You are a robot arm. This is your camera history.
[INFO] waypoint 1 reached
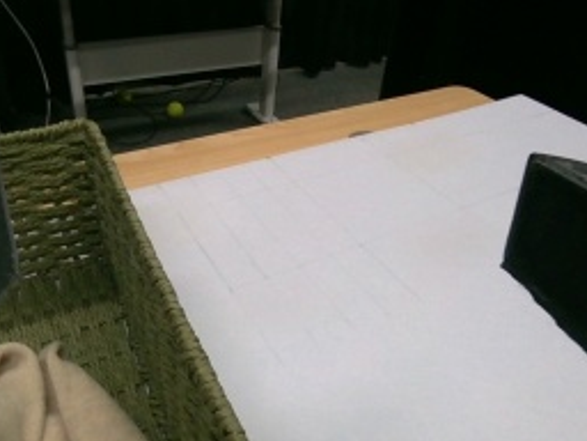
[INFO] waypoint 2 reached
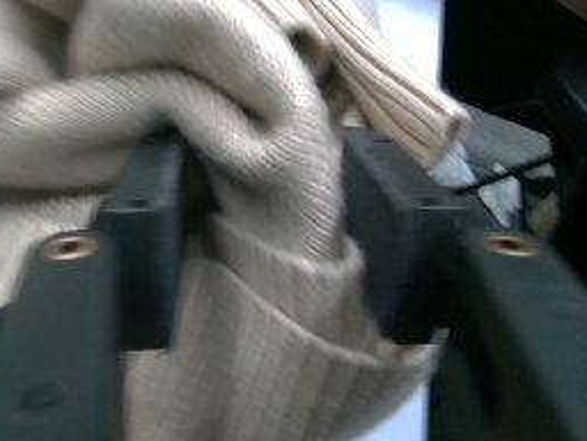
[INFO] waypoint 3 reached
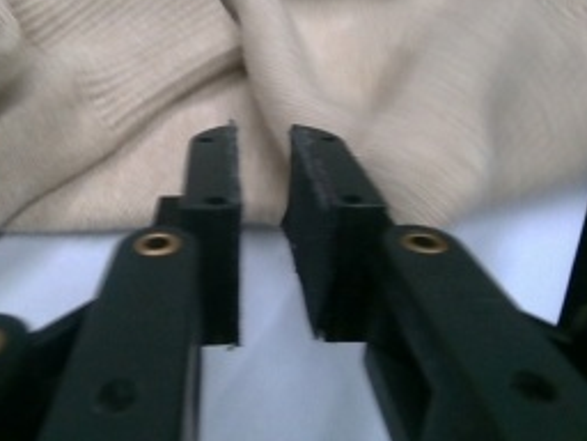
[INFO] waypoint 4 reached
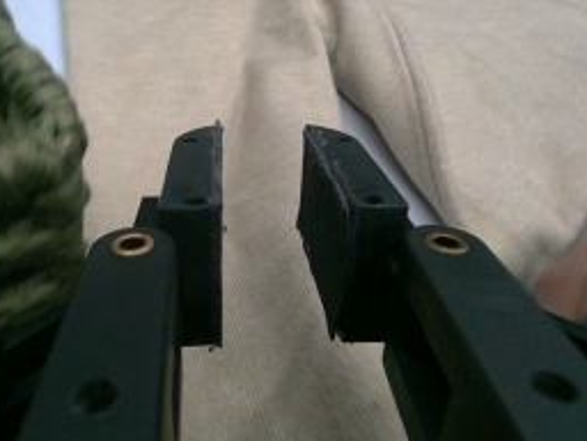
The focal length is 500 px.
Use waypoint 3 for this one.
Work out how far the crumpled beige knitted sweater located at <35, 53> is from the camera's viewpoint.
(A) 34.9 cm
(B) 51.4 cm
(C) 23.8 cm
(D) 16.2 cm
D
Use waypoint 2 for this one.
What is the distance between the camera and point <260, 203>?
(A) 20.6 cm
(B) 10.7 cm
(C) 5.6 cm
B
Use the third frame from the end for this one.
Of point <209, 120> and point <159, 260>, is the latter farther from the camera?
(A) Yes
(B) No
B
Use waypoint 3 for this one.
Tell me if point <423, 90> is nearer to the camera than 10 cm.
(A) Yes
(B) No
B
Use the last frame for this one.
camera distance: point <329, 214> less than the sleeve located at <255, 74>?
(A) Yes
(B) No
A
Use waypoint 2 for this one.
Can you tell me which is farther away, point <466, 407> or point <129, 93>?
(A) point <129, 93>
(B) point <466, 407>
A
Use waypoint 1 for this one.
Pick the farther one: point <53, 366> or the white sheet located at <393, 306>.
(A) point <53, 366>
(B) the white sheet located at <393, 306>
B
